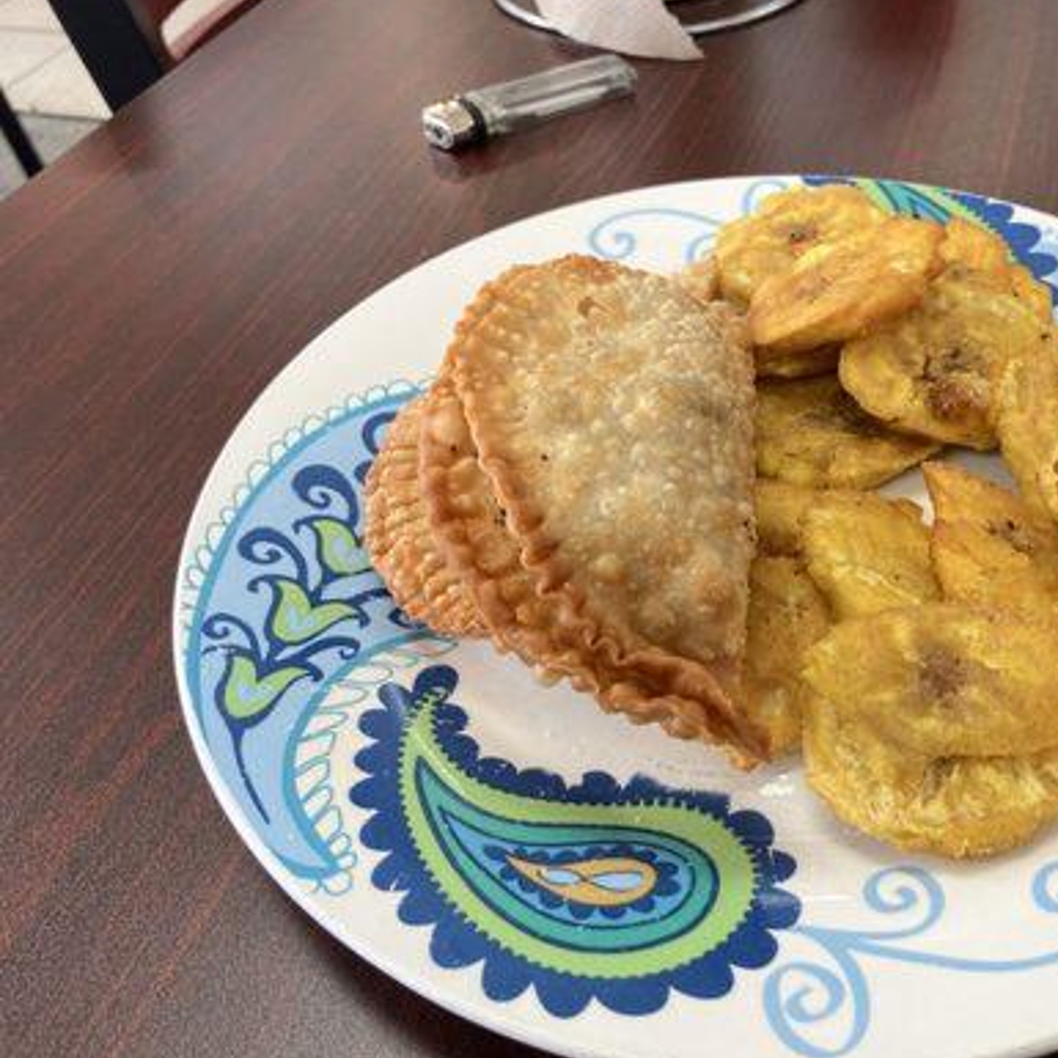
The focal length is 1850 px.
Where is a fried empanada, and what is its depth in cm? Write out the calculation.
Location: (622, 482)
Edges: (556, 262), (743, 762)
Size in the image = √((743 - 556)² + (762 - 262)²) = 534 px
True size ≈ 11.4 cm
Depth = focal length × true size / size in the image = 1850 × 11.4 / 534 = 39.5 cm
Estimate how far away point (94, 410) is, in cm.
47.6
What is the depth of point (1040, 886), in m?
0.340
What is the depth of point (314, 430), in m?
0.437
